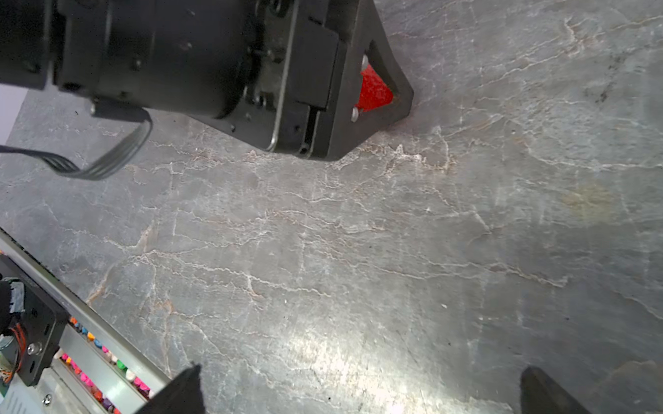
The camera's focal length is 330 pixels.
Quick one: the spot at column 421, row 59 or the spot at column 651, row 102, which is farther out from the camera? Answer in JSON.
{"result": "spot at column 421, row 59"}
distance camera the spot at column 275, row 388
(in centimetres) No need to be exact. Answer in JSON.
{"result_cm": 22}
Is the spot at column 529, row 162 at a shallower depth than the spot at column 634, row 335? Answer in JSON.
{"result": false}
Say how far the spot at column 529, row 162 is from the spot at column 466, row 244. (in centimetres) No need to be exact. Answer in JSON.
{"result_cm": 5}
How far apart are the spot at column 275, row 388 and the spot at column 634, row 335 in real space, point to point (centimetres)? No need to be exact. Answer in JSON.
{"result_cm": 19}
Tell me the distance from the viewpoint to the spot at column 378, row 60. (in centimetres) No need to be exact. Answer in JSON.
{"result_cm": 16}
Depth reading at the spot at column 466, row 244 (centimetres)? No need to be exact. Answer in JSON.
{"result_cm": 18}
